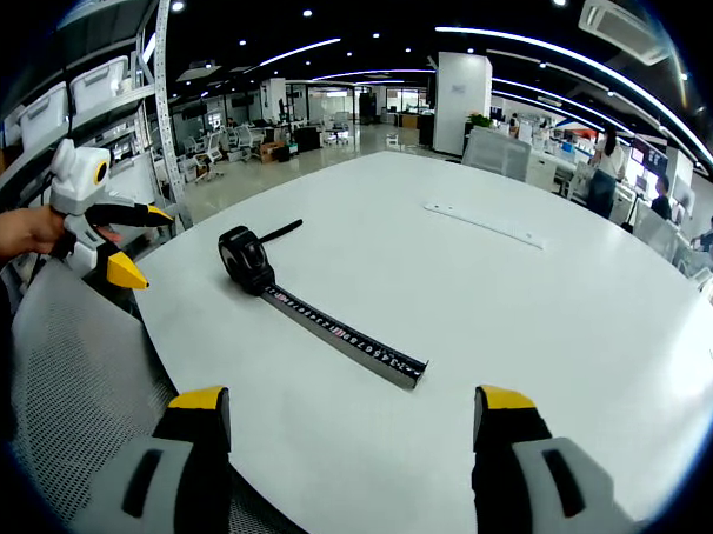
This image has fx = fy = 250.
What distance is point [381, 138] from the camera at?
Roughly 508.9 centimeters from the viewpoint.

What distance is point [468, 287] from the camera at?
Roughly 34.2 centimeters from the viewpoint.

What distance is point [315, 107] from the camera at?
Roughly 515.3 centimeters from the viewpoint.

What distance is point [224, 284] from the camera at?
Roughly 35.7 centimeters from the viewpoint.

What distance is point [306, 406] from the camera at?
Roughly 20.9 centimeters from the viewpoint.

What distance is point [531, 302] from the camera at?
Roughly 30.9 centimeters from the viewpoint.

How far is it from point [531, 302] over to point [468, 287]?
It comes to 10.7 centimeters.

